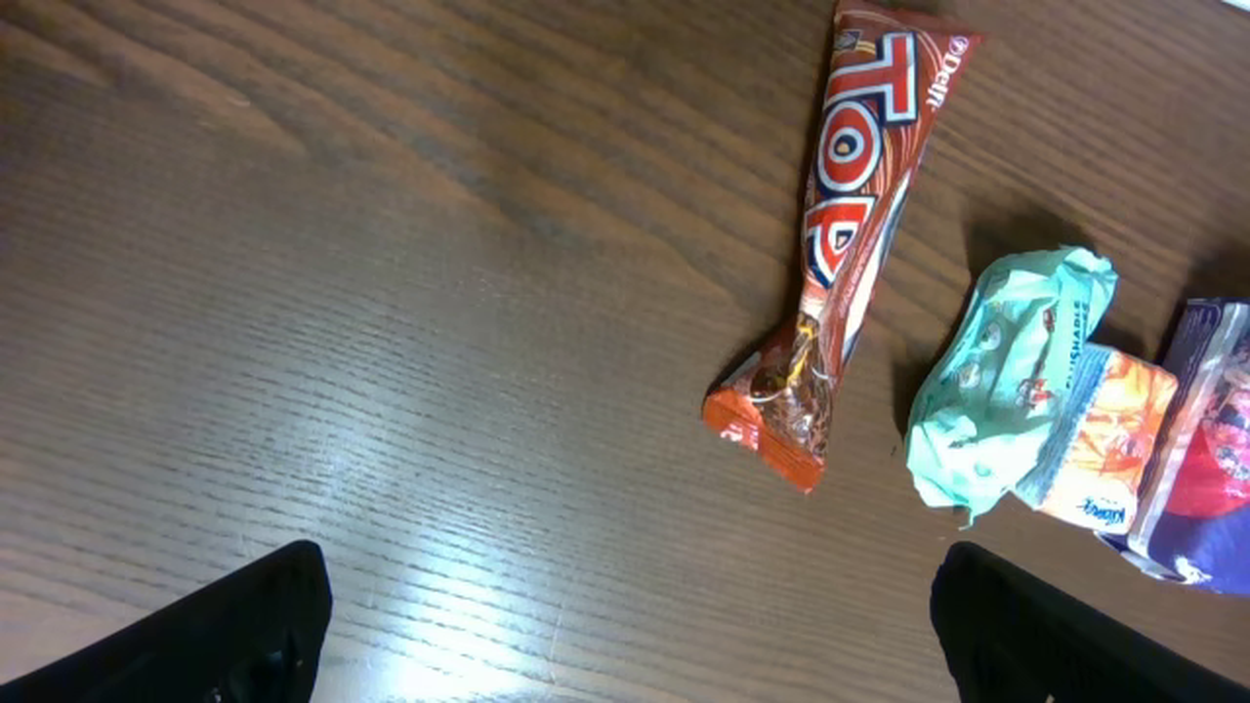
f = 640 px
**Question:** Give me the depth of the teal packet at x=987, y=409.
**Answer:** Around 24.1 cm.

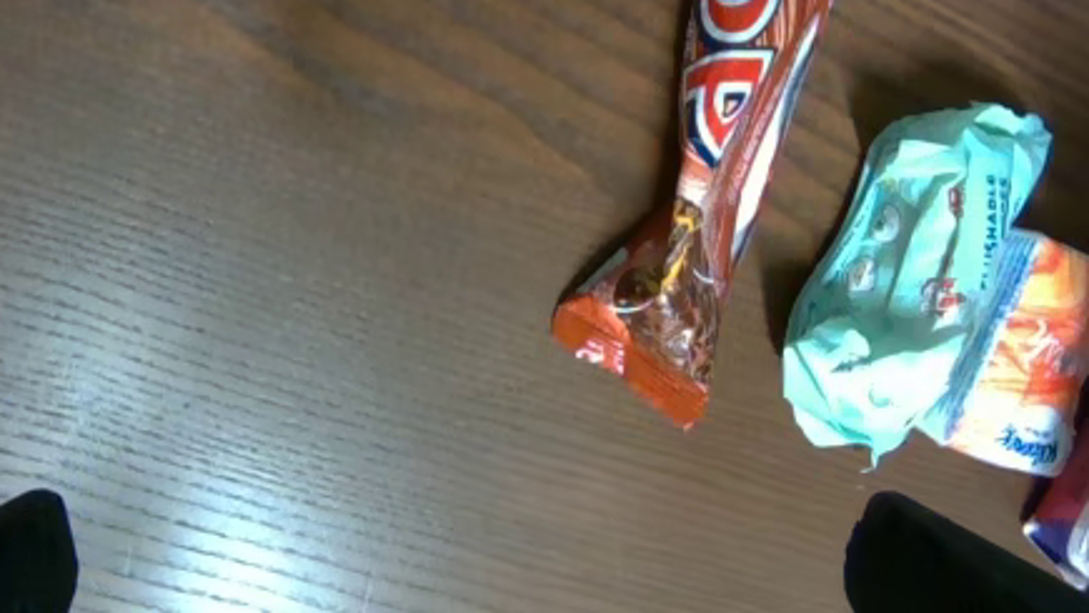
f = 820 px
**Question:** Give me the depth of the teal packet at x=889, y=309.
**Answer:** Around 24.5 cm.

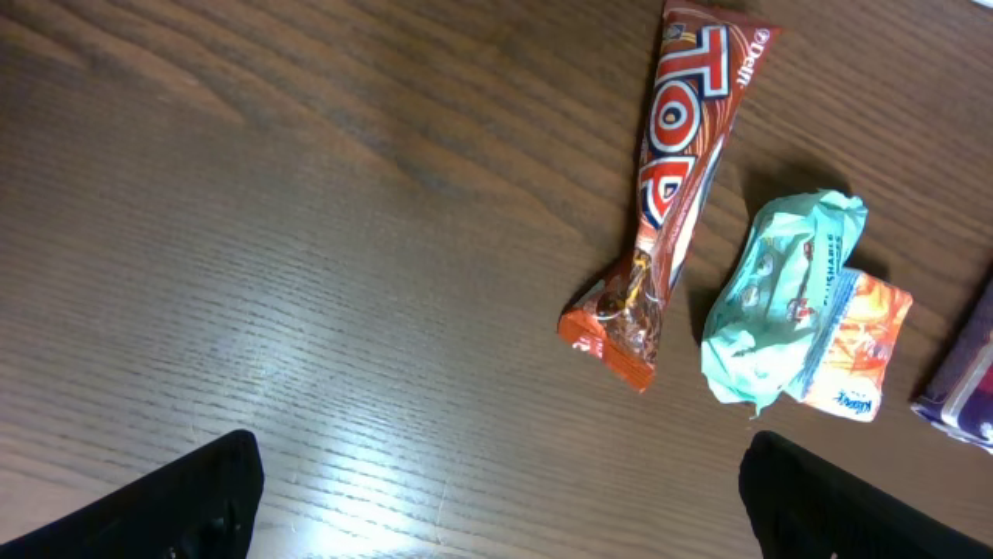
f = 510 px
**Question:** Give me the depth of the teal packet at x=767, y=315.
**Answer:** Around 24.5 cm.

